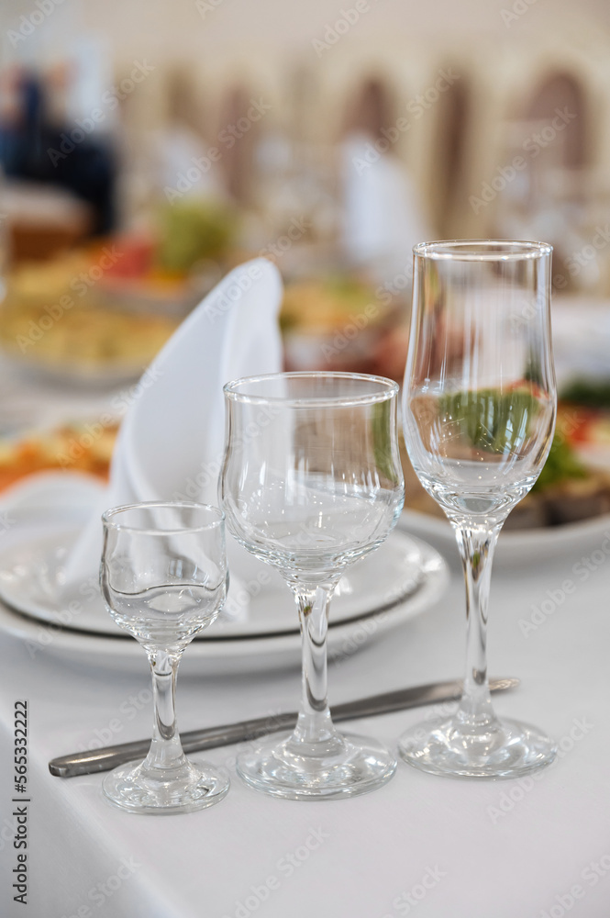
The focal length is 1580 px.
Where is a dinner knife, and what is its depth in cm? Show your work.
Pixel: (265, 726)
Opposite edges: (49, 766), (518, 682)
Size in the image = √((518 − 49)² + (766 − 682)²) = 476 px
Physical size ≈ 17.9 cm
Distance = focal length × physical size ÷ size in the image = 1580 × 17.9 ÷ 476 = 59.4 cm
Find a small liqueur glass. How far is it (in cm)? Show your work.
Pixel: (163, 621)
Opposite edges: (163, 502), (163, 813)
Size in the image = 813 − 502 = 311 px
Physical size ≈ 10.9 cm
Distance = focal length × physical size ÷ size in the image = 1580 × 10.9 ÷ 311 = 55.4 cm
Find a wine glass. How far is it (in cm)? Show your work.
Pixel: (480, 456)
Opposite edges: (476, 776), (480, 243)
Size in the image = √((480 − 476)² + (776 − 243)²) = 533 px
Physical size ≈ 19.1 cm
Distance = focal length × physical size ÷ size in the image = 1580 × 19.1 ÷ 533 = 56.6 cm
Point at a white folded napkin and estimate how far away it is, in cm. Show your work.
Pixel: (189, 407)
Opposite edges: (68, 591), (266, 261)
Size in the image = √((266 − 68)² + (591 − 261)²) = 385 px
Physical size ≈ 16.6 cm
Distance = focal length × physical size ÷ size in the image = 1580 × 16.6 ÷ 385 = 68.1 cm
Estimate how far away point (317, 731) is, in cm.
57.5
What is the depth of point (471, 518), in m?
0.580
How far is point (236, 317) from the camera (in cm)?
66.4
